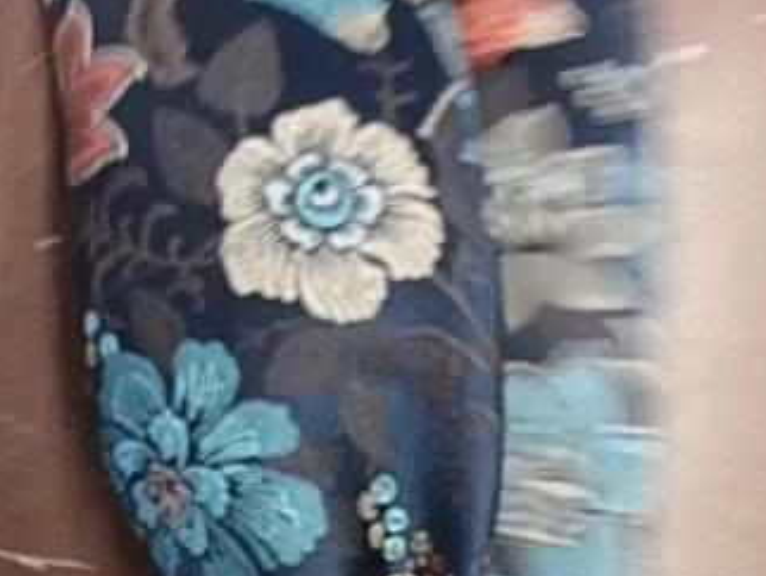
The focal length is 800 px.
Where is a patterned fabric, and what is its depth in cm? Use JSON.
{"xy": [319, 260], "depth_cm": 10.0}
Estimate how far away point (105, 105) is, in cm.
10.2
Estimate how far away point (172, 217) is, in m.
0.10
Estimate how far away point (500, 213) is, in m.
0.11
